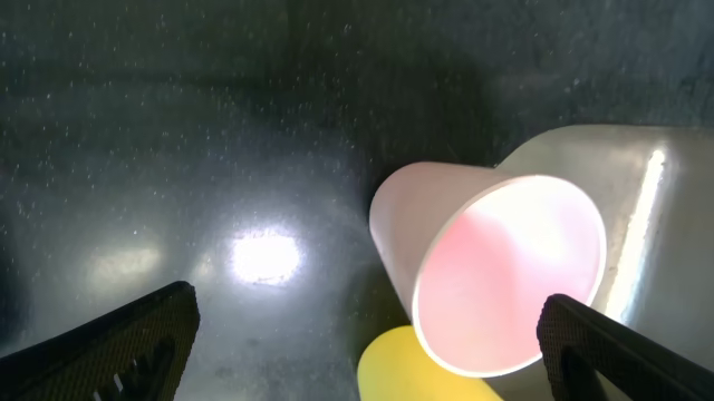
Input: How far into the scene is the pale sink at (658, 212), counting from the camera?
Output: 26.3 cm
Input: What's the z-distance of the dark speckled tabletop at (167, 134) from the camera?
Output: 15.4 cm
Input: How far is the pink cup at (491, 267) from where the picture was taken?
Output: 16.6 cm
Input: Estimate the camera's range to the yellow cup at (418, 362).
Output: 17.7 cm
